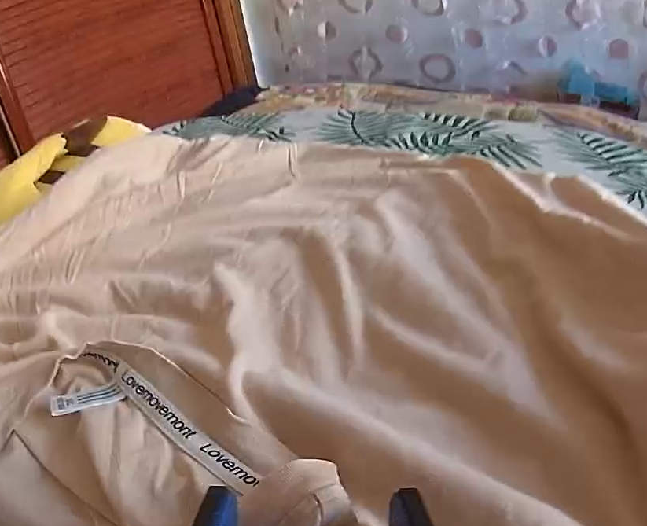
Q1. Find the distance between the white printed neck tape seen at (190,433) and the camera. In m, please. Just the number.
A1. 0.157

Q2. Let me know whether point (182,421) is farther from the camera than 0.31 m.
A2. No

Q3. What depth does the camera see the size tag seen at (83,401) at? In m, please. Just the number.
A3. 0.174

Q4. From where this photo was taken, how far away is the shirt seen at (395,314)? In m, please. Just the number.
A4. 0.200

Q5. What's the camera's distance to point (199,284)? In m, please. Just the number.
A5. 0.242

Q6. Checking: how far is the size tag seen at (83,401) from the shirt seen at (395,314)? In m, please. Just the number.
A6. 0.133

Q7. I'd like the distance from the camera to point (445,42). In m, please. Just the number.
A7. 1.872

